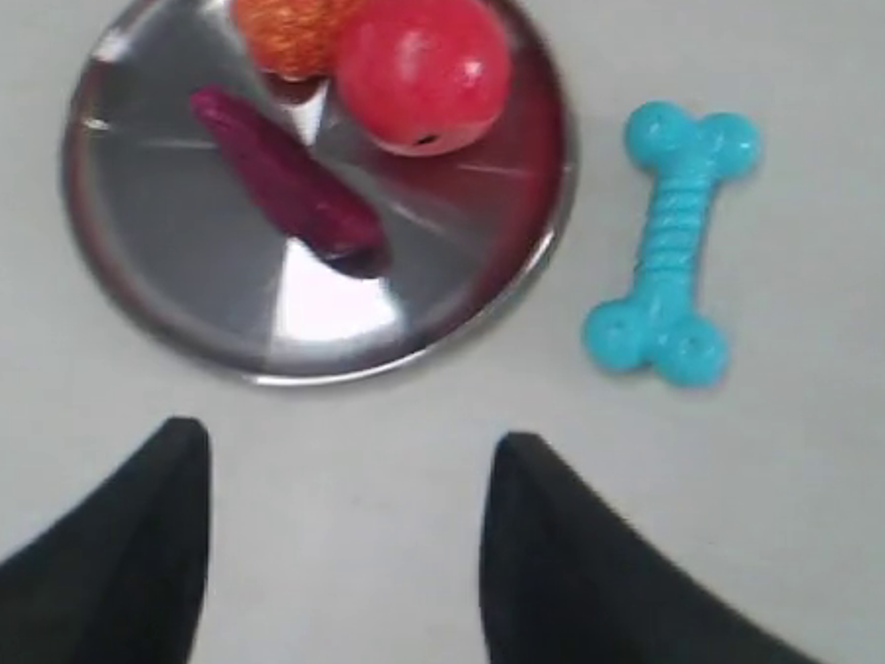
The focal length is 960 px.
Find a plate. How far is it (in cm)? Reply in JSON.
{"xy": [177, 244], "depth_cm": 49.5}
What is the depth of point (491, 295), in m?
0.453
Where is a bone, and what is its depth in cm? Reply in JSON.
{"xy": [652, 327], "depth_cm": 42.1}
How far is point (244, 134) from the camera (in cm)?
47.8
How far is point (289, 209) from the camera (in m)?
0.471
